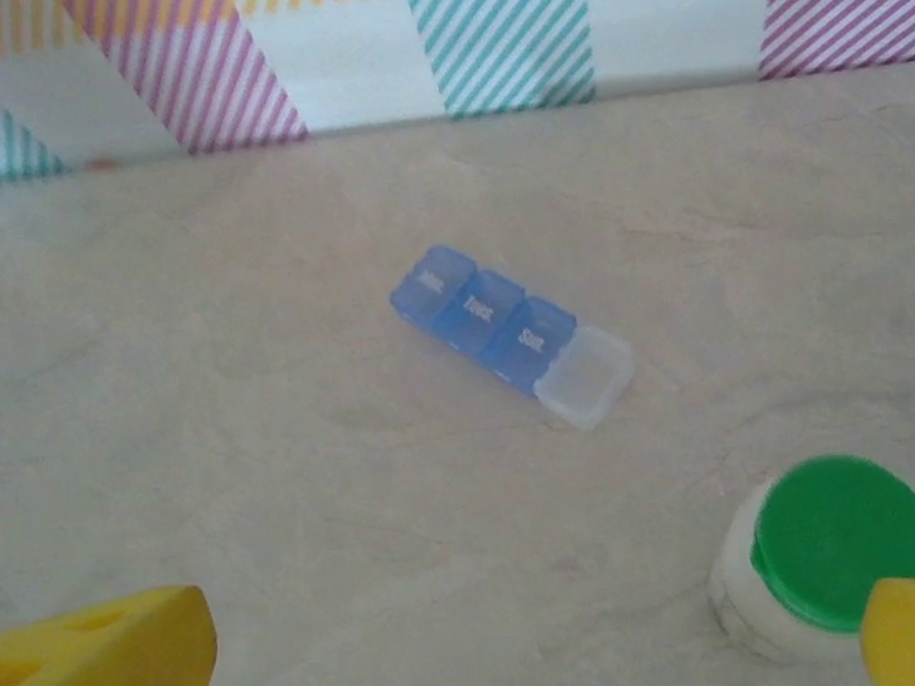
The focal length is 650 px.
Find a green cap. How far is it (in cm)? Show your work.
Location: (826, 553)
Edges: (768, 585), (912, 492)
Span in pixels = √((912 − 768)² + (585 − 492)²) = 171 px
Real span ≈ 4.0 cm
Distance from the camera = focal length × real span ÷ span in pixels = 650 × 4.0 ÷ 171 = 15.2 cm
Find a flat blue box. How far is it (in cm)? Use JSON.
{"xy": [508, 334], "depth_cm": 28.8}
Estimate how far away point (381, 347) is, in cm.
32.3
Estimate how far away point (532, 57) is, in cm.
34.8
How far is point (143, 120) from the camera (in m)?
0.392
